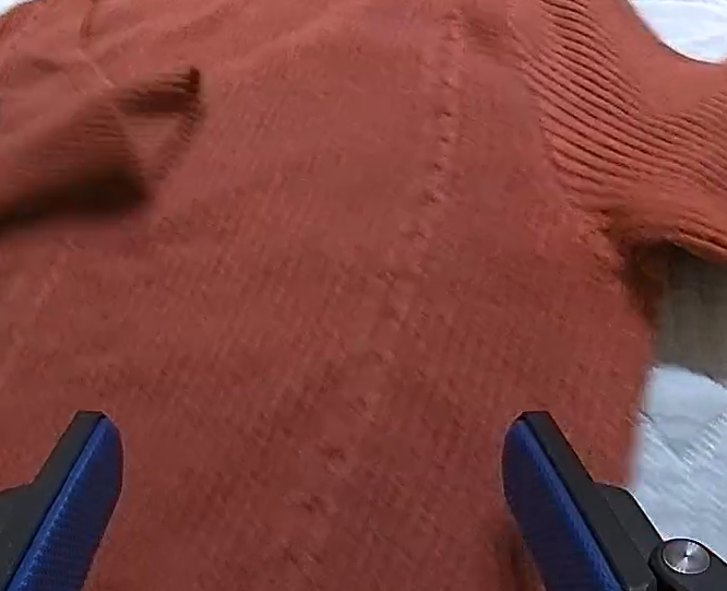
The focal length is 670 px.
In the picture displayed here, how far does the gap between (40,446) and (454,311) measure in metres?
0.113

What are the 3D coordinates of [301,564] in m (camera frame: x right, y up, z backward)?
(-0.012, -0.057, -0.134)

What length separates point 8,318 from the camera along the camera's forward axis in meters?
0.189

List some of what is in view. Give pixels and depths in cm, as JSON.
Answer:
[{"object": "rust sweater", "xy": [267, 262], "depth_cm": 18.4}]

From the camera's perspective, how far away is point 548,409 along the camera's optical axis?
145mm

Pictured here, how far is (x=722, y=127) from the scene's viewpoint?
0.543 ft

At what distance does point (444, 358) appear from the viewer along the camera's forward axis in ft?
0.516

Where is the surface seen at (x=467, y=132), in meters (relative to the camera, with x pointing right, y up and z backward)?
(0.032, 0.048, -0.197)

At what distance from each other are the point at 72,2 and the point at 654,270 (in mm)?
323

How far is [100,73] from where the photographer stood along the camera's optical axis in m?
0.268

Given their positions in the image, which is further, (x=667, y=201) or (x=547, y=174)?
(x=547, y=174)

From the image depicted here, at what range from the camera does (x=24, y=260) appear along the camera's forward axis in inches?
7.99

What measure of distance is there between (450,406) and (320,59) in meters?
0.146

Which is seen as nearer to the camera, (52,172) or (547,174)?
(547,174)

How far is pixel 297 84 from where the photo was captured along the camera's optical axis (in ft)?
0.753

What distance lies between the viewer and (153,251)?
0.194 m

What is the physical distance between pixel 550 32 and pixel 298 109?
92 mm

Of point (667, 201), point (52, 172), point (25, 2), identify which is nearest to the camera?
point (667, 201)
